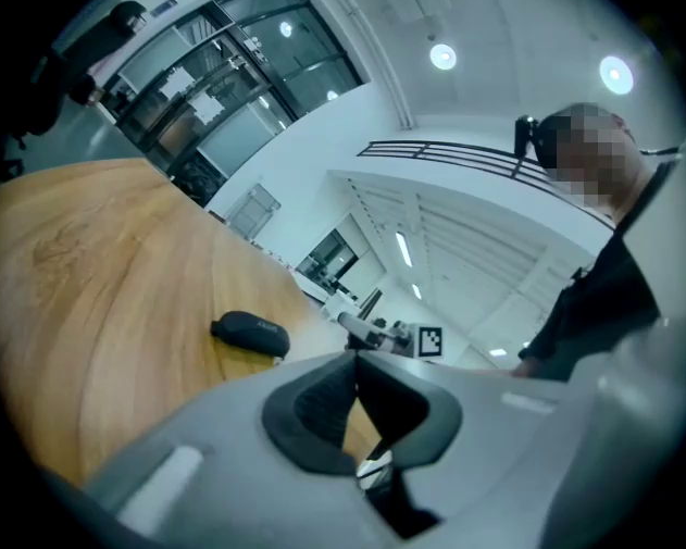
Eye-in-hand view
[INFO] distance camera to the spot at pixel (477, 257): 1.9 m
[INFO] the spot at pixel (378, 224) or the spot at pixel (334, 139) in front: the spot at pixel (334, 139)
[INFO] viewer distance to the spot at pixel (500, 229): 1.3 m
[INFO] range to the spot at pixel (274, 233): 3.0 m
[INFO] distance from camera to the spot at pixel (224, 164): 2.2 m
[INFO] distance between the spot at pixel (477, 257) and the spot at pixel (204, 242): 2.8 m
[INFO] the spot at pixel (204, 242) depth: 0.4 m
